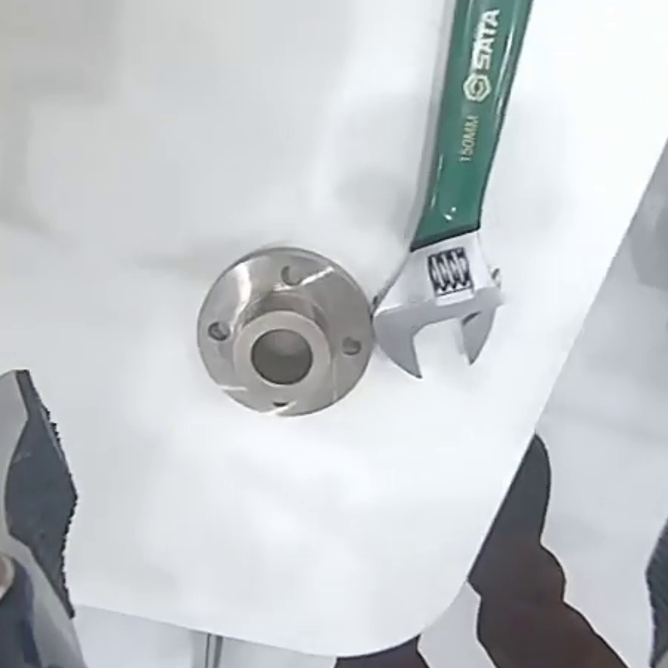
In the actual world, the round metal flange seen at x=287, y=340 is how far from the green-handled wrench seen at x=446, y=279?
Options: 9cm | 3cm | 5cm | 16cm
5cm
Tell me how far into the scene the green-handled wrench sits, measured from the camera.
Options: 96cm | 46cm | 22cm | 11cm
22cm
Is the round metal flange seen at x=287, y=340 more than 4.2cm wide, edge to edge?
Options: Yes | No
Yes
